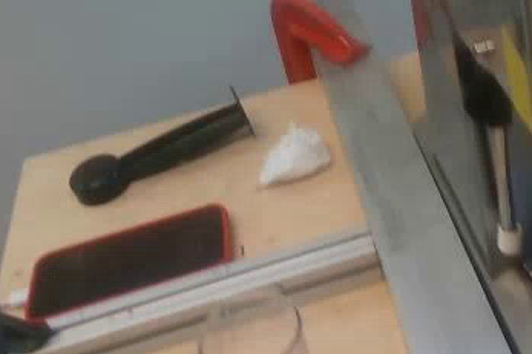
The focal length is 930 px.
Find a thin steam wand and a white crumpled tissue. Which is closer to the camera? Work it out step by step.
Thin steam wand: at (502, 154), depth ≈ 48.9 cm
White crumpled tissue: at (293, 154), depth ≈ 73.1 cm
Comparison: 48.9 < 73.1
Answer: thin steam wand
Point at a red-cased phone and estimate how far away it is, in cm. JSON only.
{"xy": [131, 259], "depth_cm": 66.7}
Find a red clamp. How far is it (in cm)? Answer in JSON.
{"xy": [307, 34], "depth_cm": 79.1}
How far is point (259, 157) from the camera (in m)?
0.766
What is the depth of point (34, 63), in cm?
104.4
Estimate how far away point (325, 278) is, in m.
0.619
